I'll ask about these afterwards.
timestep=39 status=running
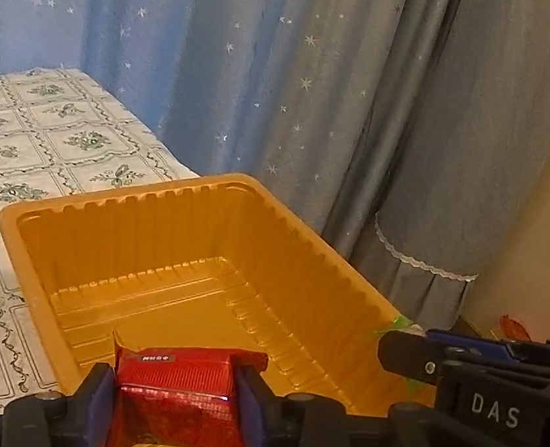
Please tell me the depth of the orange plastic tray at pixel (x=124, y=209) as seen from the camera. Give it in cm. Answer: The orange plastic tray at pixel (x=124, y=209) appears at a camera distance of 34.4 cm.
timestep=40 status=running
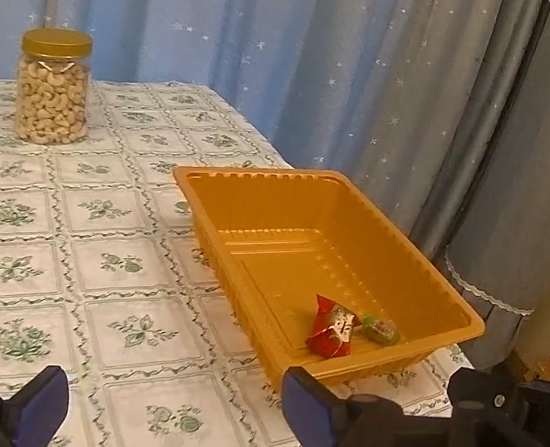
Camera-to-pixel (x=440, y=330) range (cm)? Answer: From the viewpoint of this photo, pixel (x=440, y=330) is 43.4 cm away.
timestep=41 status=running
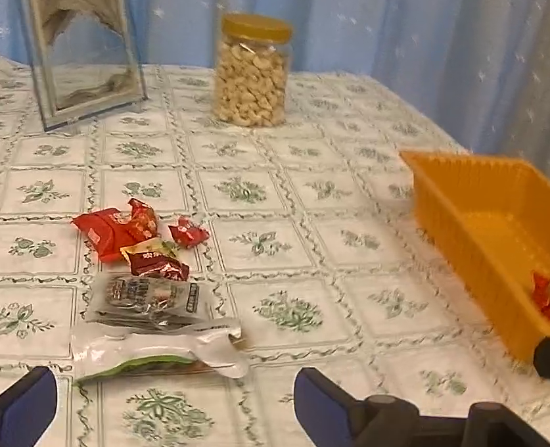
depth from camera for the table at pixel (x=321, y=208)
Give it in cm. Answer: By my estimate, the table at pixel (x=321, y=208) is 51.1 cm from the camera.
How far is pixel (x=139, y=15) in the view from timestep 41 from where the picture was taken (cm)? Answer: The distance from the camera to pixel (x=139, y=15) in the view from timestep 41 is 81.8 cm.
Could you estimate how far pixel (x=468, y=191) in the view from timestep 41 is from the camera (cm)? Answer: By my estimate, pixel (x=468, y=191) in the view from timestep 41 is 54.9 cm from the camera.
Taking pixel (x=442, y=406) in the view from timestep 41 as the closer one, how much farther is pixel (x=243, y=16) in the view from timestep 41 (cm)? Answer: The distance from the camera to pixel (x=243, y=16) in the view from timestep 41 exceeds that to pixel (x=442, y=406) in the view from timestep 41 by 30.6 cm.
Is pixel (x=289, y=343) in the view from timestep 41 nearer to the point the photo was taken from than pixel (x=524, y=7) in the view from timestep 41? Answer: yep
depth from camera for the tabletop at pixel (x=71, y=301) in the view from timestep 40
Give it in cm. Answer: From the lens, the tabletop at pixel (x=71, y=301) in the view from timestep 40 is about 38.0 cm away.
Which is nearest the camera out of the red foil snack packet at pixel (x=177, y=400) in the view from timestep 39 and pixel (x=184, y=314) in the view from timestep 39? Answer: Looking at the red foil snack packet at pixel (x=177, y=400) in the view from timestep 39 and pixel (x=184, y=314) in the view from timestep 39, what sits nearer the lens is the red foil snack packet at pixel (x=177, y=400) in the view from timestep 39.
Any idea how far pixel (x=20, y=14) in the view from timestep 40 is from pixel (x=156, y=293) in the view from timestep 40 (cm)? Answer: Between pixel (x=20, y=14) in the view from timestep 40 and pixel (x=156, y=293) in the view from timestep 40, the distance is 61.5 cm.
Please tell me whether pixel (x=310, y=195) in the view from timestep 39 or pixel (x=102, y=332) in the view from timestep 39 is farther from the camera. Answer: Between pixel (x=310, y=195) in the view from timestep 39 and pixel (x=102, y=332) in the view from timestep 39, the object deeper in the scene is pixel (x=310, y=195) in the view from timestep 39.
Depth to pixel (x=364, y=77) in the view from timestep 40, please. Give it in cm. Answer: The z-distance from the camera to pixel (x=364, y=77) in the view from timestep 40 is 121.7 cm.
